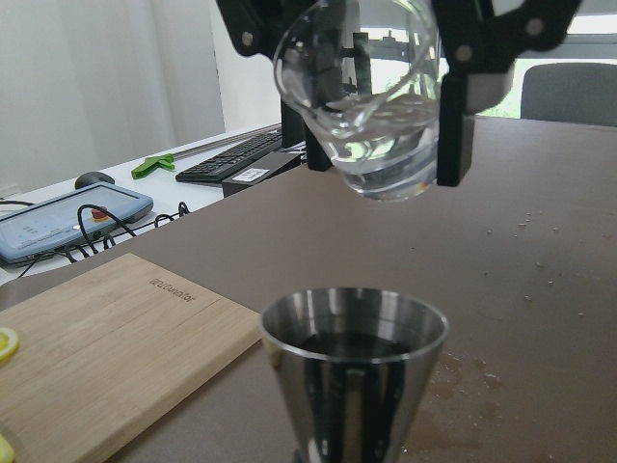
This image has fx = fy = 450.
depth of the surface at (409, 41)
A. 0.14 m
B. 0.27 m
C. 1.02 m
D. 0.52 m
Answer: A
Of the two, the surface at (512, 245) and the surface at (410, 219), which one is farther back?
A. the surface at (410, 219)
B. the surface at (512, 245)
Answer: A
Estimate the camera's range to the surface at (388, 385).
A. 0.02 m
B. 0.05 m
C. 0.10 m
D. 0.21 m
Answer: C
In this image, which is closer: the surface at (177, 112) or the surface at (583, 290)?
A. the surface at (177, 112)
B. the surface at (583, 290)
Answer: B
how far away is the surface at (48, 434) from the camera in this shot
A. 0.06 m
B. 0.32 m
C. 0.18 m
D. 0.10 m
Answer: B
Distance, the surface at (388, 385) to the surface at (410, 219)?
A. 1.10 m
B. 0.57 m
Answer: B
